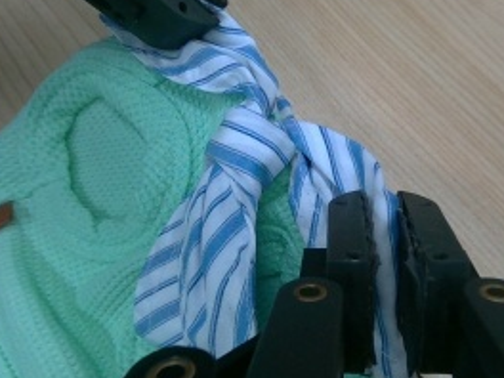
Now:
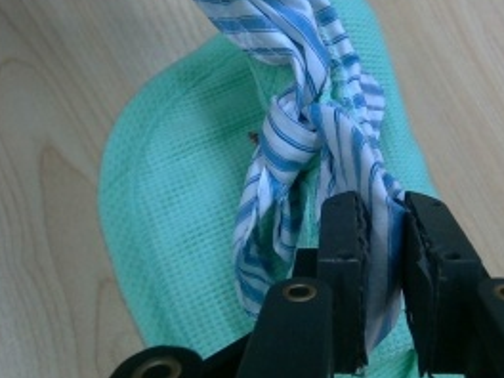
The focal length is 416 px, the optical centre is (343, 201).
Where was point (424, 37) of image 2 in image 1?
[331, 0]
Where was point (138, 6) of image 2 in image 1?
[5, 99]
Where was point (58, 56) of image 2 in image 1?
out of view
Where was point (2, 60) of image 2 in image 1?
out of view
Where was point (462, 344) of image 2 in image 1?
on the gripper
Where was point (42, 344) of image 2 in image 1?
out of view
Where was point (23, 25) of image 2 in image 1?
out of view
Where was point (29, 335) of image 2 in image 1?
out of view
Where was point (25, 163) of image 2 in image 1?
out of view
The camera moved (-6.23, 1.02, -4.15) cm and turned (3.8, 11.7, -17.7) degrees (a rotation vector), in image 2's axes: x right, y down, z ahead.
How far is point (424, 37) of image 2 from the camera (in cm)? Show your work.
Match in image 1: (331, 0)
Lens distortion: small
With the camera's turn undone = (331, 0) rotated by (-3.8, -11.7, 17.7) degrees = (305, 23)
Shift in x = 305 − 424 = -119 px
Pixels from centre = 305 − 343 = -38 px
Depth = (focal length × move right − pixels from centre × move ahead) ÷ shift = (416 × (-6.23) − (-38) × (-4.15)) ÷ (-119) = (-2591.68 − 157.7) ÷ (-119) = -2749.38 ÷ (-119) = 23.1 cm
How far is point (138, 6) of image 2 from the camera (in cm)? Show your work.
Match in image 1: (5, 99)
Lens distortion: small
With the camera's turn undone = (5, 99) rotated by (-3.8, -11.7, 17.7) degrees = (-96, -20)
Shift in x = -96 − 138 = -234 px
Pixels from centre = -96 − 343 = -439 px
Depth = (focal length × move right − pixels from centre × move ahead) ÷ shift = (416 × (-6.23) − (-439) × (-4.15)) ÷ (-234) = (-2591.68 − 1821.85) ÷ (-234) = -4413.53 ÷ (-234) = 18.9 cm
